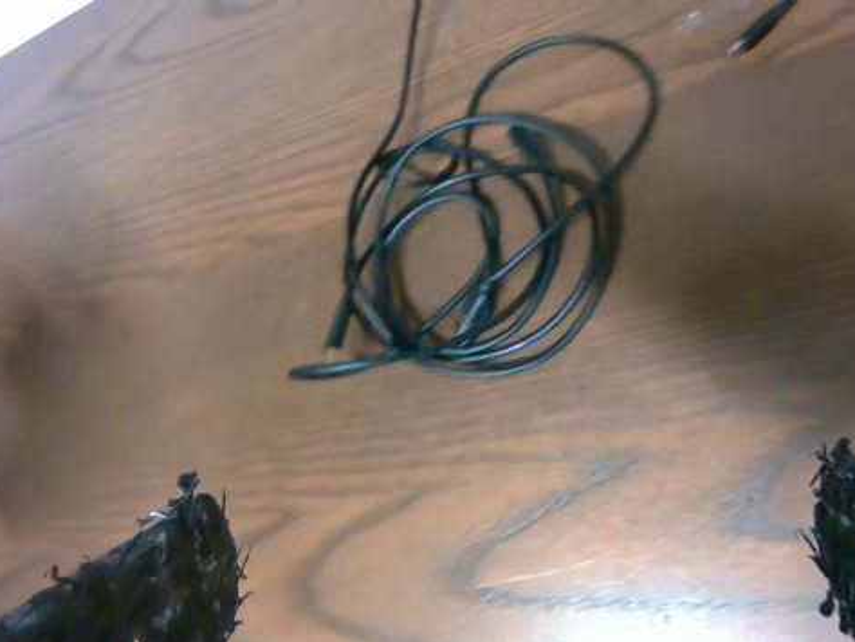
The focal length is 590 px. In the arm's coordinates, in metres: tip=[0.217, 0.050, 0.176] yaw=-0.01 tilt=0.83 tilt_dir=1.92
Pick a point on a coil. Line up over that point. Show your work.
Coil: pixel (480, 271)
Spot straight below the gripper: (659, 530)
Offset right in the picture ~ -0.085 m
Offset up in the picture ~ 0.137 m
Picture right, in the arm's axes = (cos(yaw), sin(yaw)) = (cos(-0.01), sin(-0.01)) = (1.000, -0.010)
Picture up, in the arm's axes = (-sin(yaw), cos(yaw)) = (0.010, 1.000)
Move = offset right * picture right + offset up * picture up = -0.085 * (1.000, -0.010) + 0.137 * (0.010, 1.000) = (-0.084, 0.138) m
Goal = tip + move = (0.217, 0.050) + (-0.084, 0.138) = (0.133, 0.188) m
Distance to move = sqrt((-0.084)**2 + 0.138**2) = 0.162 m
Lined up to begin with (within 0.02 m)? 0.162 >= 0.02, so no
